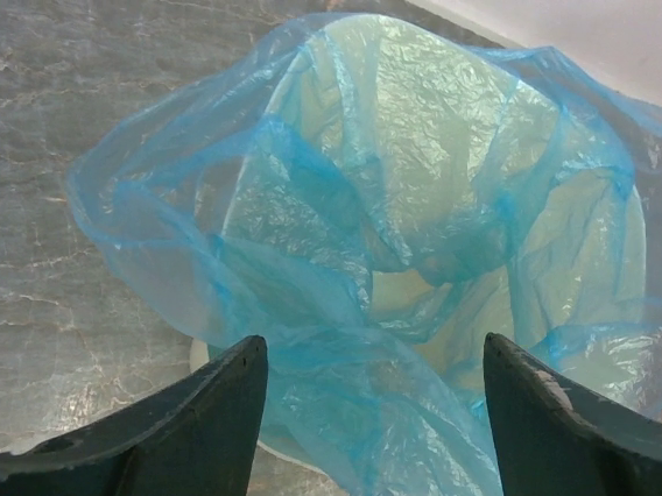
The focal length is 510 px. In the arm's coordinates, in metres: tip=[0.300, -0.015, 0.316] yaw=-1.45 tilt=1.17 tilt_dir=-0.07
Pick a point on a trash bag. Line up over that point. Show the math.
Trash bag: at (398, 192)
Where the gripper would land: (327, 357)
Error right in the image ≈ 0.050 m
Error up in the image ≈ 0.091 m
Image right, in the arm's axes = (cos(yaw), sin(yaw)) = (cos(-1.45), sin(-1.45)) = (0.121, -0.993)
Image up, in the arm's axes = (-sin(yaw), cos(yaw)) = (0.993, 0.121)
Move = error right × image right + error up × image up = 0.050 × (0.121, -0.993) + 0.091 × (0.993, 0.121) = (0.096, -0.039) m
New position = tip + move = (0.300, -0.015) + (0.096, -0.039) = (0.396, -0.054) m
Length of the move = √(0.096² + (-0.039)²) = 0.104 m
Already lined up (within 0.02 m)? 0.104 ≥ 0.02, so no
